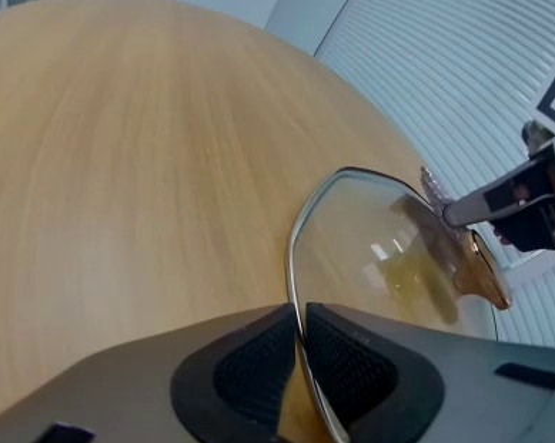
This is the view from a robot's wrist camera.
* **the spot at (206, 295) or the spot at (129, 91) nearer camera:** spot at (206, 295)
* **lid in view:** Yes
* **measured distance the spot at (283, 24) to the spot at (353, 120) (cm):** 131.1
